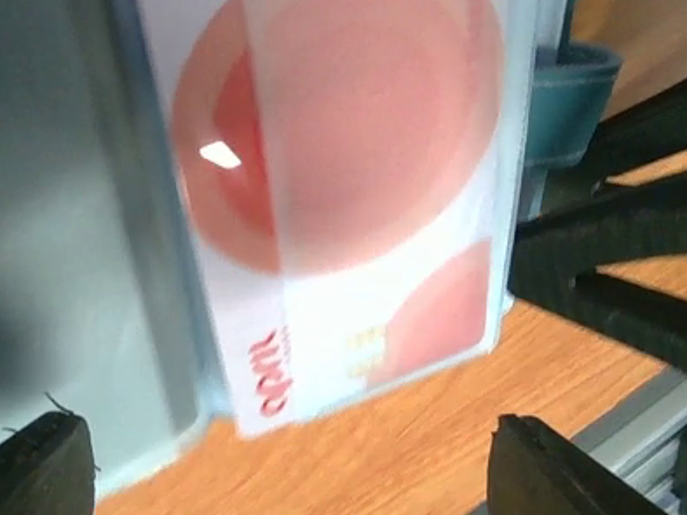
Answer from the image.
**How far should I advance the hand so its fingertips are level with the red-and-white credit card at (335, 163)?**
around 2.4 cm

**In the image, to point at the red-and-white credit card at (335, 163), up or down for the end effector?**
up

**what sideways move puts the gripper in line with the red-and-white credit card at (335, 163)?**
right: 0.6 cm

